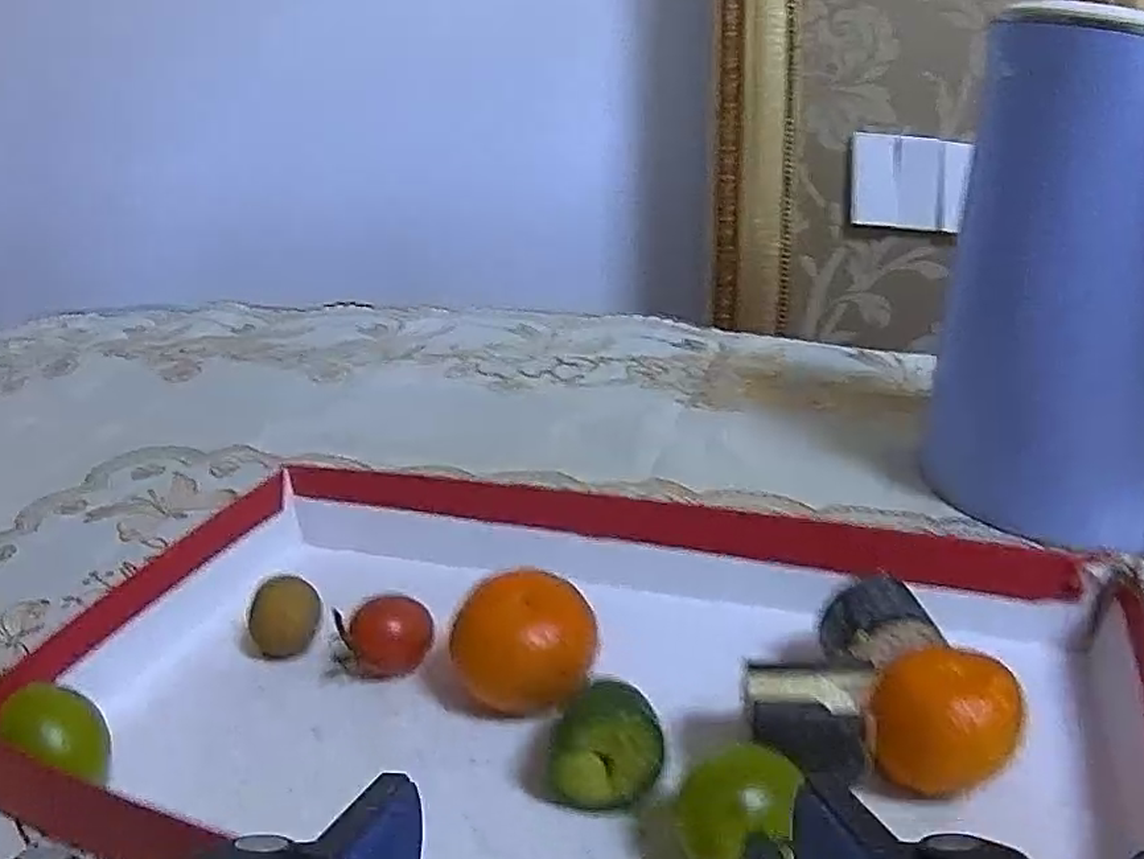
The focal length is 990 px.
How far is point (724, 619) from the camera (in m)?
0.336
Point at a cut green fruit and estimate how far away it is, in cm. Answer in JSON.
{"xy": [601, 753], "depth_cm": 24.6}
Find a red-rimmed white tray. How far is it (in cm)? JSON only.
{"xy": [226, 742], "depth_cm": 27.8}
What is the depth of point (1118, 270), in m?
0.345
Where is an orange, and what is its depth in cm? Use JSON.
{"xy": [946, 712], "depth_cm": 24.3}
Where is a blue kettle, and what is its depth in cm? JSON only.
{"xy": [1107, 342], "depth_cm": 35.6}
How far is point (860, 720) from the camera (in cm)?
24.3
